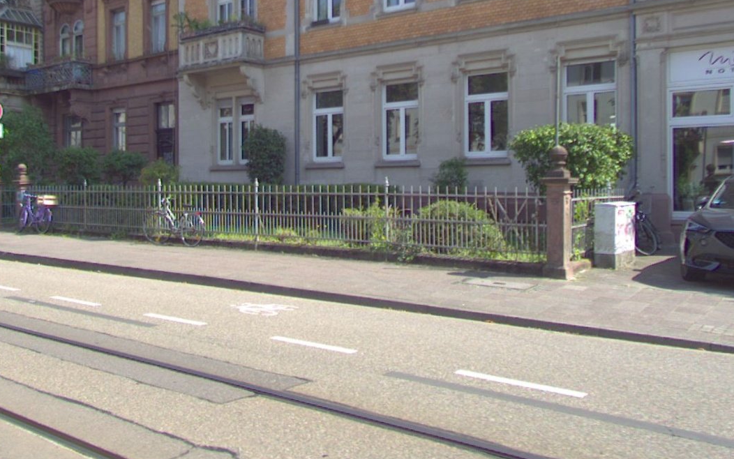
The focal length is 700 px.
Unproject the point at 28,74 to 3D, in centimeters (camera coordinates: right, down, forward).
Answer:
(-1436, -635, 2776)

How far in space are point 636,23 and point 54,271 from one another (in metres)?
12.8

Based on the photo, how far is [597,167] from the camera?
12913 millimetres

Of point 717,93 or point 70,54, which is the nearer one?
point 717,93

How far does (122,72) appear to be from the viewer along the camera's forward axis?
25492 mm

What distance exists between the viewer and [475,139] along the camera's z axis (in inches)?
738

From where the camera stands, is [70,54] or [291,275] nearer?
[291,275]

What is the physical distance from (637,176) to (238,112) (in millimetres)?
12216

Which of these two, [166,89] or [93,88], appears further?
[93,88]

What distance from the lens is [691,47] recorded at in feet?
49.3

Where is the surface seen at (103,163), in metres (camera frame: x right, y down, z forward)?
(-7.55, -1.81, 19.14)

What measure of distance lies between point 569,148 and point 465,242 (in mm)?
2851

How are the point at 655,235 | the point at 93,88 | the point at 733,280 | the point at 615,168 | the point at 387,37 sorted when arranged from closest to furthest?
the point at 733,280 < the point at 615,168 < the point at 655,235 < the point at 387,37 < the point at 93,88

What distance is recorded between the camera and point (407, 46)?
18.5 metres

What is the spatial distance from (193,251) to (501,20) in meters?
9.26

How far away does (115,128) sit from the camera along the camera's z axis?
26245 millimetres

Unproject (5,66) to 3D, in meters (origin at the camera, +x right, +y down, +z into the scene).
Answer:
(-14.86, -6.45, 26.72)

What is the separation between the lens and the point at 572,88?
16.5 m

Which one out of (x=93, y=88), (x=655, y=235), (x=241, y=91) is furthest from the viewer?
(x=93, y=88)

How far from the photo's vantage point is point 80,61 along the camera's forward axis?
2573cm

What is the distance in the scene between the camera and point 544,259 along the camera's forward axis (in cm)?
1066

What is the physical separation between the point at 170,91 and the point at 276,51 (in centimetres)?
516

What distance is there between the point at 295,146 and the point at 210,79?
4346 mm
